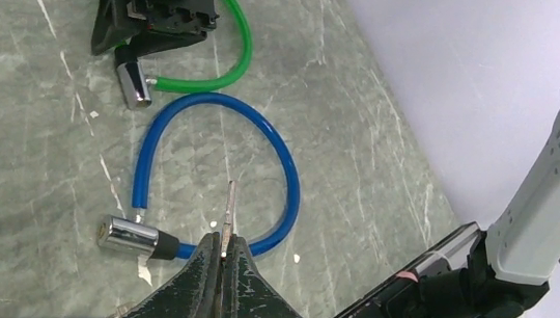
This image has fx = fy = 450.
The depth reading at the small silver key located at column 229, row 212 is 41.9 cm.
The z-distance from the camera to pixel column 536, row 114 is 74.6 cm.
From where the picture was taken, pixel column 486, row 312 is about 51.1 cm away.
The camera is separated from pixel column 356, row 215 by 57.9 cm.
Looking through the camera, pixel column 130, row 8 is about 32.7 cm away.
